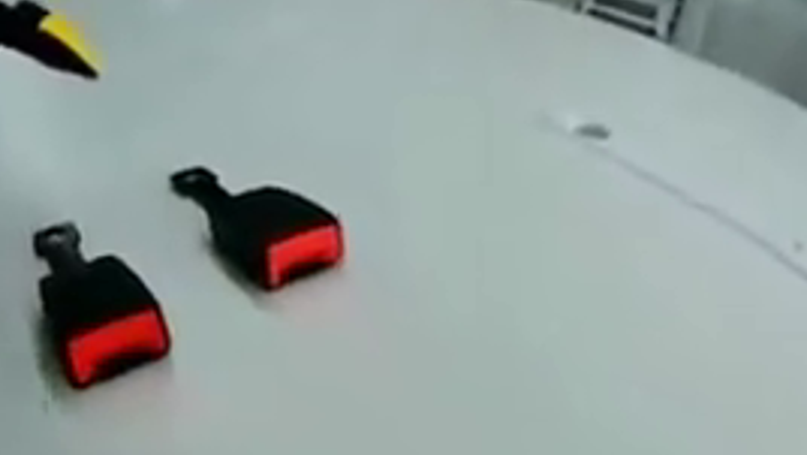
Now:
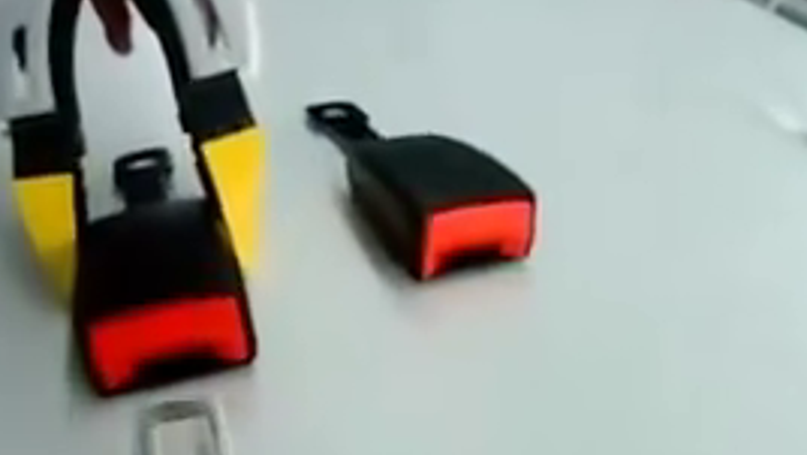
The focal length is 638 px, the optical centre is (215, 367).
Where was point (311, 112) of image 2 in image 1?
[174, 180]
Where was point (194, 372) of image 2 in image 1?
[133, 364]
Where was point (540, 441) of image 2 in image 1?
[361, 375]
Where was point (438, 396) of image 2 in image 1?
[290, 359]
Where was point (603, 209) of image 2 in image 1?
[399, 219]
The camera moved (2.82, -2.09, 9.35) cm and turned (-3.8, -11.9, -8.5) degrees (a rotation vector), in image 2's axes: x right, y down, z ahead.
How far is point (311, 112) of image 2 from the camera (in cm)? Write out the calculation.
Match in image 1: (174, 180)
Lens distortion: too large to triangulate
Depth by eye ≈ 30.9 cm
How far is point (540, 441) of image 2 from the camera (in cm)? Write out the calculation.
Match in image 1: (361, 375)
Lens distortion: too large to triangulate
Depth by eye ≈ 15.6 cm
